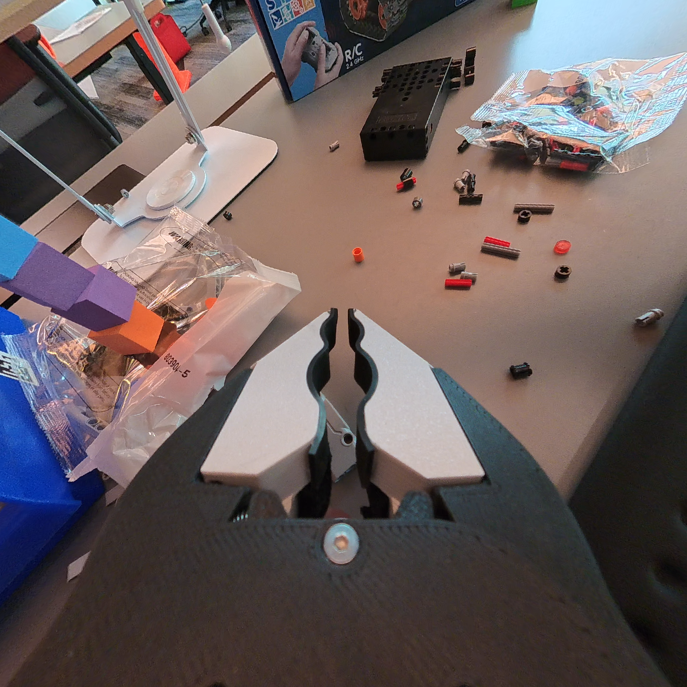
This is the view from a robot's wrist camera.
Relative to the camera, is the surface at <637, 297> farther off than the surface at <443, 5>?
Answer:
no
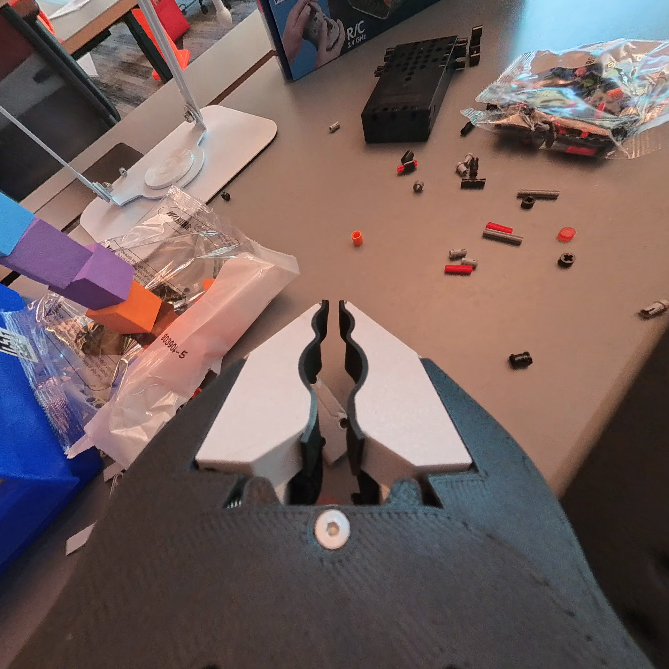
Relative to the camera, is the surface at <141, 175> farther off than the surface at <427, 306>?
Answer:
yes
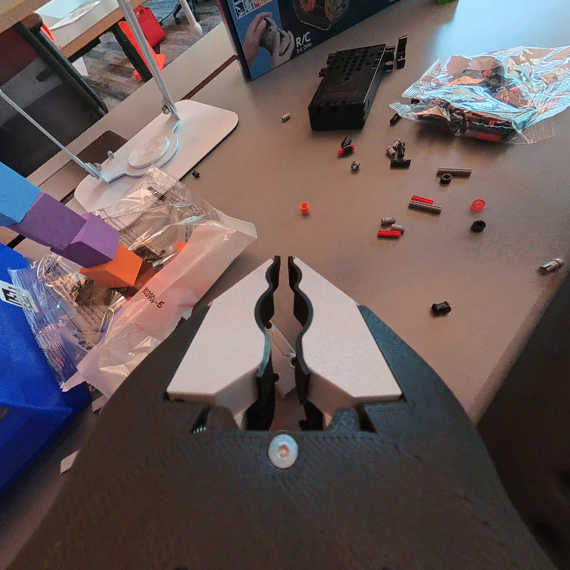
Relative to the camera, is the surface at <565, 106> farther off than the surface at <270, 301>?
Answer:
yes
